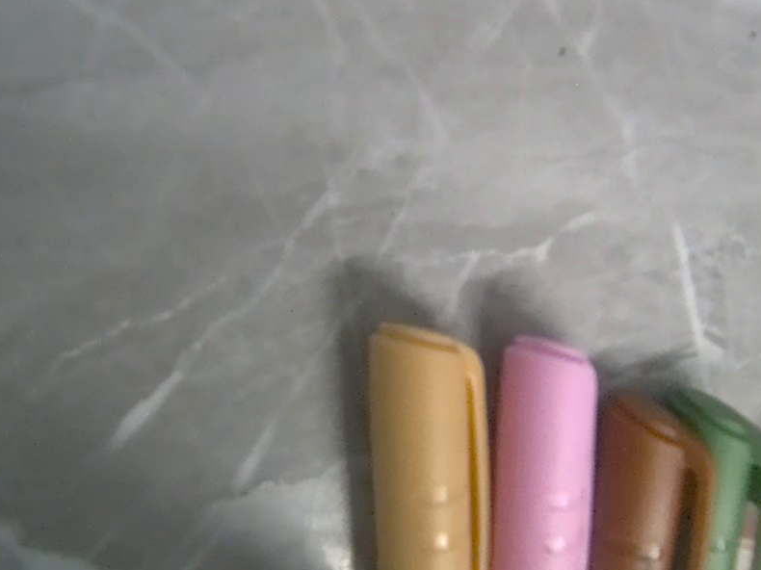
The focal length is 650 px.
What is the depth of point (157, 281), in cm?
7.9
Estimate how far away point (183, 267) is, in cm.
8.0
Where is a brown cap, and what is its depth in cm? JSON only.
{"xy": [629, 565], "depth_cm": 9.3}
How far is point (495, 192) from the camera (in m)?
0.09
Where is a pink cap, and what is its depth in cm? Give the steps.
Position in the image: (537, 546)
Edges: (493, 543), (590, 549)
Span in pixels = sqrt((590 - 493)^2 + (549 - 543)^2) = 97 px
Actual span: about 1.4 cm
Distance = focal length * actual span / span in pixels = 650 * 1.4 / 97 = 9.4 cm
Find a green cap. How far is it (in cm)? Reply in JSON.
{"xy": [719, 446], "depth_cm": 9.2}
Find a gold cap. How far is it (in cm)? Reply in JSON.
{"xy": [426, 535], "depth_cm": 8.5}
